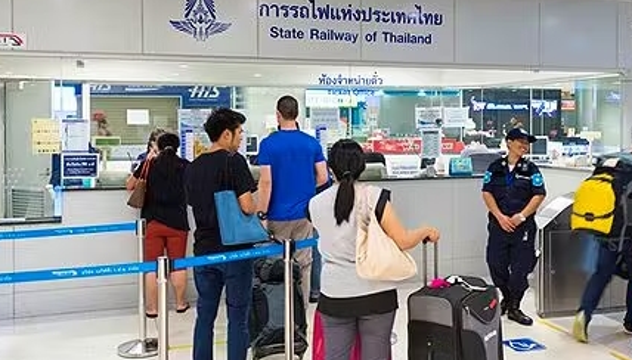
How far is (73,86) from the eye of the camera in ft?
22.5

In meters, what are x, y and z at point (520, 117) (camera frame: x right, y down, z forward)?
(2.40, -0.74, 9.15)

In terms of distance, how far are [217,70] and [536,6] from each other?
2992 mm

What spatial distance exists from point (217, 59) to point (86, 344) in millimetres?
2369

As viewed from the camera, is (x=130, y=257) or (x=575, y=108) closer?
(x=130, y=257)

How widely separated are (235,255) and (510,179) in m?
2.39

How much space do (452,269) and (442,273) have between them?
0.11m

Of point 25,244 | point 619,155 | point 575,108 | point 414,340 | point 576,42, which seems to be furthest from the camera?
point 575,108

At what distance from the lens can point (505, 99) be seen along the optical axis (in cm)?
912

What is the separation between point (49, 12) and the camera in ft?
19.4

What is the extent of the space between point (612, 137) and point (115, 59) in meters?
5.30

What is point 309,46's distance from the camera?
21.2 feet

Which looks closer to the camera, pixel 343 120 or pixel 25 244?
pixel 25 244

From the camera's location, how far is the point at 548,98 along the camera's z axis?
8823mm

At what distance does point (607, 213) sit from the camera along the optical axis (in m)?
4.87

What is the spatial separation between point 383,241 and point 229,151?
1287 mm

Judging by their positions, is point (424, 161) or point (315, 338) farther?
point (424, 161)

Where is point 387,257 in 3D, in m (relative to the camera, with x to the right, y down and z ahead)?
(0.28, 0.31, 3.11)

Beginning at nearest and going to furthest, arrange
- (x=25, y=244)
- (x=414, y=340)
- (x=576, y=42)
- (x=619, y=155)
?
1. (x=414, y=340)
2. (x=619, y=155)
3. (x=25, y=244)
4. (x=576, y=42)

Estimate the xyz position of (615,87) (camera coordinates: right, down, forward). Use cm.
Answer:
(320, -99, 827)

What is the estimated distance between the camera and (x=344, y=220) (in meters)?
3.24

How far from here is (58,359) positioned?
16.5 feet

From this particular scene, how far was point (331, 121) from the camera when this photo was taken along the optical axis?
8.08 m
